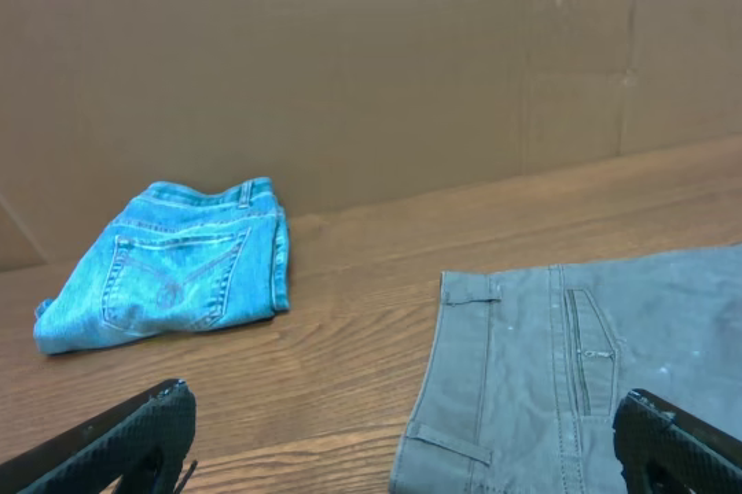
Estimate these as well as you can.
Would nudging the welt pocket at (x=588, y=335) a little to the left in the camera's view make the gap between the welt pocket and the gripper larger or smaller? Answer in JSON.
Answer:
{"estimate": "smaller"}
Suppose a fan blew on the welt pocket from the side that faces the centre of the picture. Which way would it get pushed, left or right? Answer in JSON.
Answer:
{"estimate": "right"}
